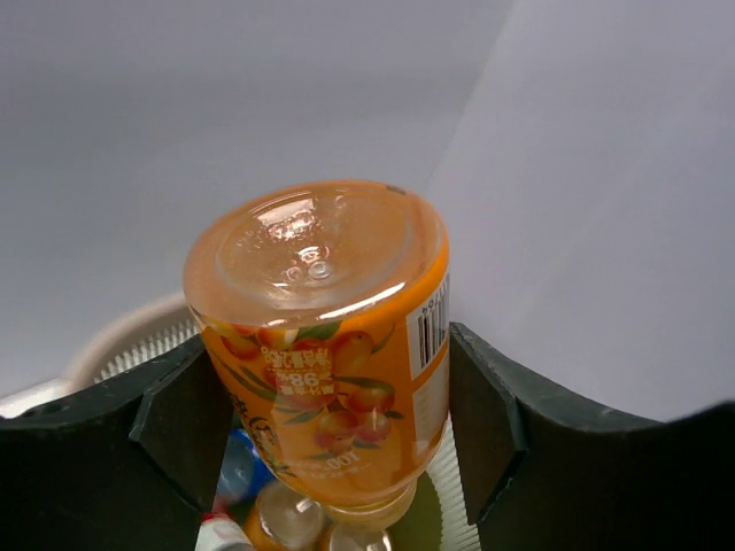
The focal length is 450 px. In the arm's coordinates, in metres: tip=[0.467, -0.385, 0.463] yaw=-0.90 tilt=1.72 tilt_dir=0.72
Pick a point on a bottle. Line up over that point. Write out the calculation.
Bottle: at (317, 284)
Where the gripper would land: (342, 330)
Error right in the picture ≈ -0.015 m
Error up in the picture ≈ -0.025 m (measured in the arm's xy plane; from this camera angle, the point appears above the landing spot)
Picture right, in the arm's axes = (cos(yaw), sin(yaw)) = (cos(-0.90), sin(-0.90)) = (0.622, -0.783)
Picture up, in the arm's axes = (-sin(yaw), cos(yaw)) = (0.783, 0.622)
Move = error right * picture right + error up * picture up = -0.015 * (0.622, -0.783) + (-0.025) * (0.783, 0.622) = (-0.029, -0.004) m
Goal = tip + move = (0.467, -0.385) + (-0.029, -0.004) = (0.438, -0.389) m
Length of the move = sqrt((-0.029)^2 + (-0.004)^2) = 0.029 m
Lined up before moving (within 0.02 m)? 0.029 >= 0.02, so no
